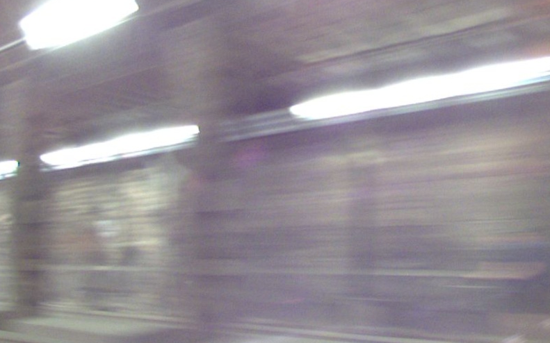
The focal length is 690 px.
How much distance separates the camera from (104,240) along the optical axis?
60.0 ft

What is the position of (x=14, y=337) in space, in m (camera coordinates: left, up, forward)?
(2.90, -1.81, 7.72)

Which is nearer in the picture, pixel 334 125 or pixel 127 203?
pixel 334 125

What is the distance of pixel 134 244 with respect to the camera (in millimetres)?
17487

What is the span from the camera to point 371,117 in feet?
41.0

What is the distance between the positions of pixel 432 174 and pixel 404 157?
2.18ft

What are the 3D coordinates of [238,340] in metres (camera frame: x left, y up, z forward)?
(0.70, -3.20, 13.25)

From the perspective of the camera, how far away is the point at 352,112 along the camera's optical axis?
12.7m

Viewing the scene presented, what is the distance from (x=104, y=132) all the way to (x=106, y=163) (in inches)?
42.8

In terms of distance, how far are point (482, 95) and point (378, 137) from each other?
2.21 meters

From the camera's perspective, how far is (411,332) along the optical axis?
38.1 feet

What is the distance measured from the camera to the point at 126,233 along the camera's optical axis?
1781cm

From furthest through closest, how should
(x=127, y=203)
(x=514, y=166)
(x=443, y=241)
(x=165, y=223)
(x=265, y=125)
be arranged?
1. (x=127, y=203)
2. (x=165, y=223)
3. (x=265, y=125)
4. (x=443, y=241)
5. (x=514, y=166)

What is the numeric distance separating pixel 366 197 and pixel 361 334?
2.43m

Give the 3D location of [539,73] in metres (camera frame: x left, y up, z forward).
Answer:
(-1.62, 0.58, 4.27)

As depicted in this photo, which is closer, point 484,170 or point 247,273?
point 484,170

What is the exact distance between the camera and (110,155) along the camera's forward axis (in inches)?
703

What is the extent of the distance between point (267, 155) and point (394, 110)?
3367mm

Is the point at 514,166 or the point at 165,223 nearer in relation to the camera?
the point at 514,166

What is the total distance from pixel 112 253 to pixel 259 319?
18.5 feet

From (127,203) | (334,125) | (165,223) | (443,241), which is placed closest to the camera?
(443,241)

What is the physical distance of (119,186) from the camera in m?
18.2

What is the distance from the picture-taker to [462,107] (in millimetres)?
11313
